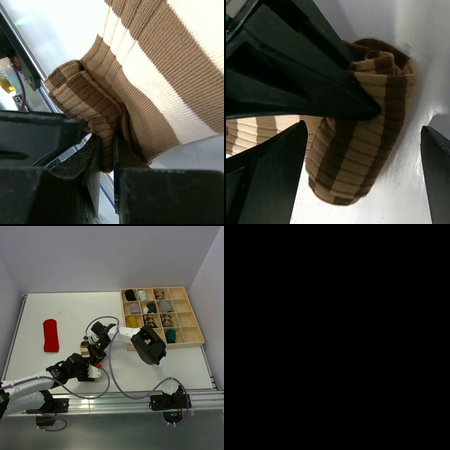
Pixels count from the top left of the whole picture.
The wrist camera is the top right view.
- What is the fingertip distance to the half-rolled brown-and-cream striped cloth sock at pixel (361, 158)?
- around 1.6 centimeters
